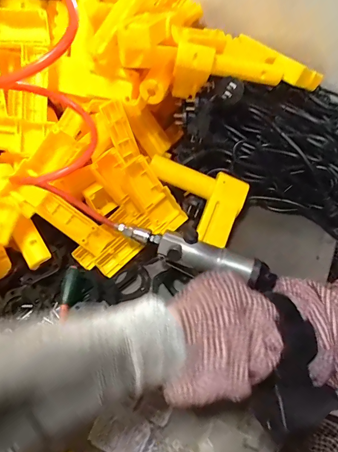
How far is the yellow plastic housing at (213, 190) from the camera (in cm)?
48.3
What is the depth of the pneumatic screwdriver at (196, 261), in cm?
43.6
